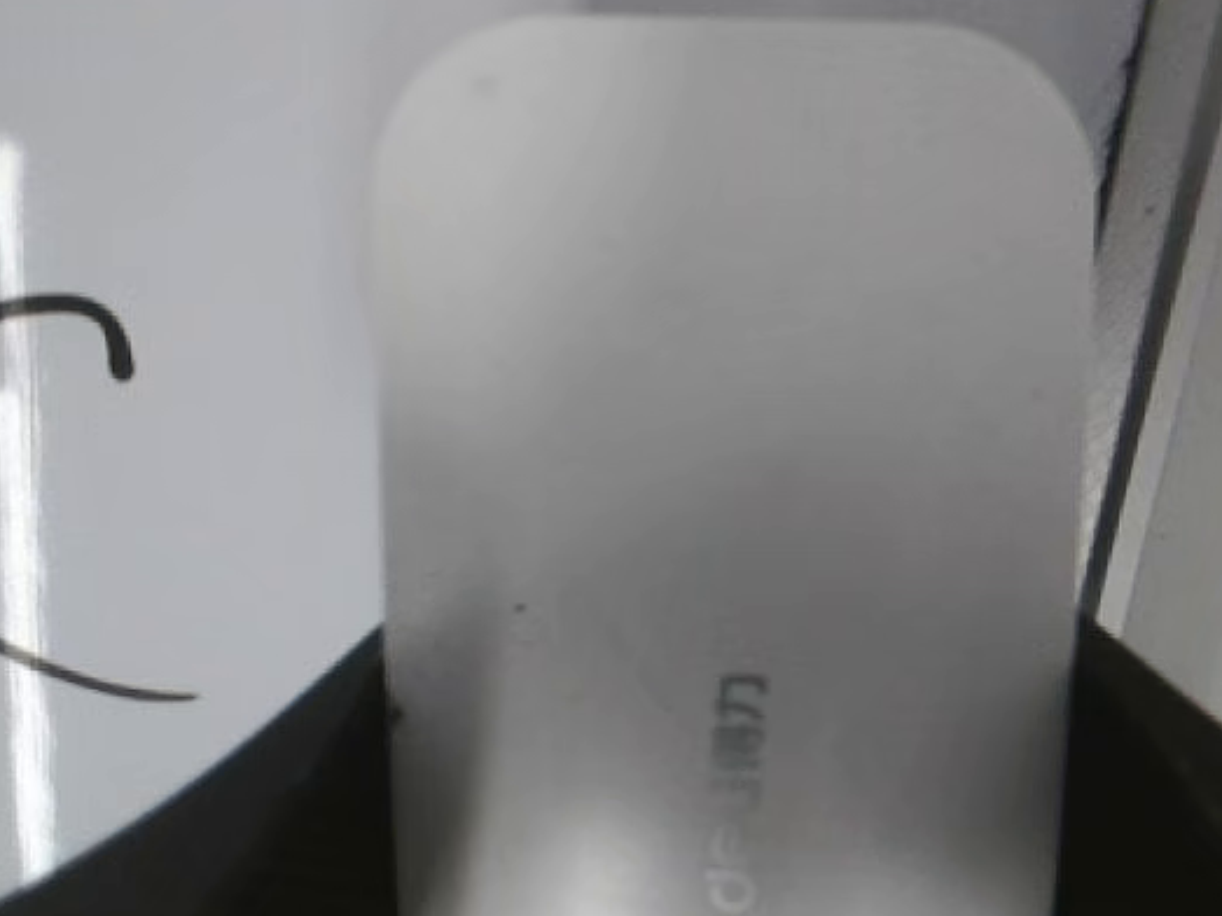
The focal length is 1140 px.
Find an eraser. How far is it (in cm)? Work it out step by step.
Location: (734, 398)
Edge pixels: (386, 533), (1075, 533)
Size in pixels = 1075 − 386 = 689 px
True size ≈ 6.2 cm
Distance from the camera = focal length × true size / size in pixels = 1140 × 6.2 / 689 = 10.3 cm
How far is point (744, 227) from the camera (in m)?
0.099
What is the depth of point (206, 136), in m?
0.171
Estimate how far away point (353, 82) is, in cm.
16.8
